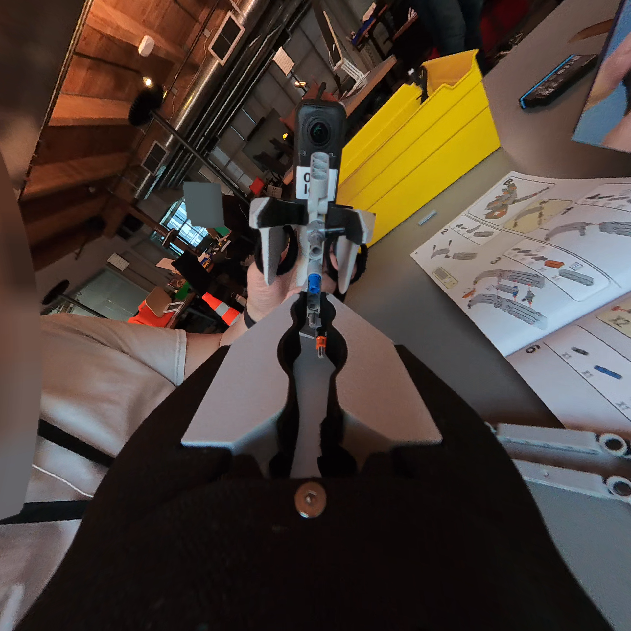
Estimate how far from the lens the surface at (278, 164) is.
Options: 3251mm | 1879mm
1879mm
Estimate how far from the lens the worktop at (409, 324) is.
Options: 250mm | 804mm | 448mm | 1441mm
250mm
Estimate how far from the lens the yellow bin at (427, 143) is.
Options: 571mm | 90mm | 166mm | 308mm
308mm
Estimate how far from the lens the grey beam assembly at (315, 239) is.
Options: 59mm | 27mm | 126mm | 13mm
126mm
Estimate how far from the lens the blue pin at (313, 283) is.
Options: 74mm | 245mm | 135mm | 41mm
135mm
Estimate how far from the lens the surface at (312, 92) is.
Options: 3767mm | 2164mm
2164mm
